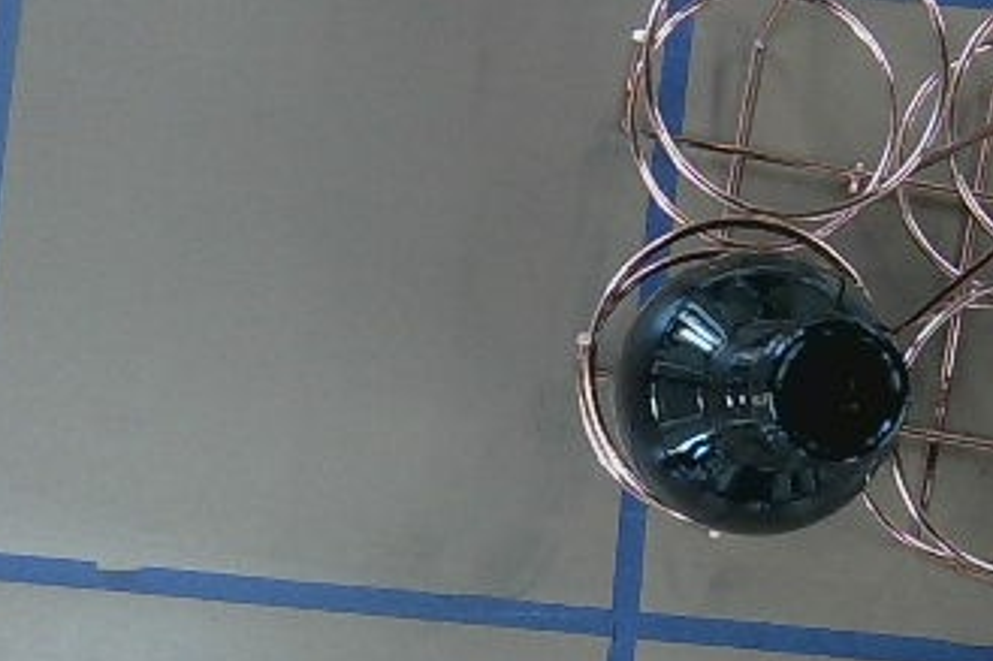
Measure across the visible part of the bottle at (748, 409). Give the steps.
True size ≈ 6.9 cm
Endpoints: (695, 517), (820, 265)
Size in pixels = √((820 − 695)² + (517 − 265)²) = 281 px
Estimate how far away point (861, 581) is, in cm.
50.1
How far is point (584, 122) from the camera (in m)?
0.505
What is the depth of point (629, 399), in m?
0.345
